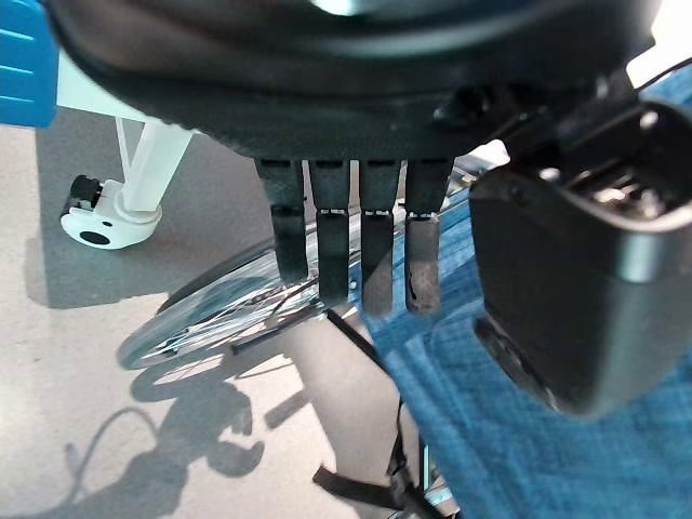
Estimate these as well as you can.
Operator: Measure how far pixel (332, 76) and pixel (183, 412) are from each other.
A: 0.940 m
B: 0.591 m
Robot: B
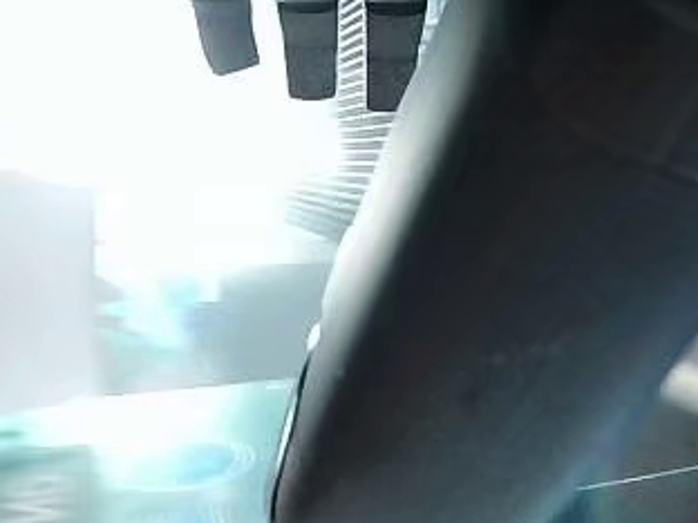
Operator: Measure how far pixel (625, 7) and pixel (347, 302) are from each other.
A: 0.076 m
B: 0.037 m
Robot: B
